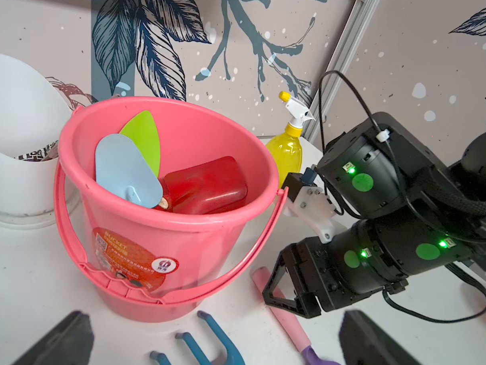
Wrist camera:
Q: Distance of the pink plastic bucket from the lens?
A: 8.4 in.
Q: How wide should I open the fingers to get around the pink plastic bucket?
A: 9.0 in.
